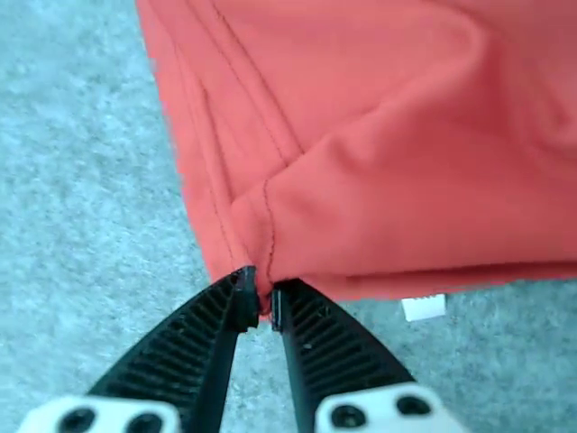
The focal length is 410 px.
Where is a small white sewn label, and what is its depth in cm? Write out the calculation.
Position in the image: (427, 307)
Edges: (404, 310), (444, 305)
Span in pixels = sqrt((444 - 404)**2 + (310 - 305)**2) = 40 px
Physical span ~ 1.5 cm
Distance = focal length * physical span / span in pixels = 410 * 1.5 / 40 = 15.4 cm
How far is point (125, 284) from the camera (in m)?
0.170
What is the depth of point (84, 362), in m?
0.182
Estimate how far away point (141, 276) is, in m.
0.169
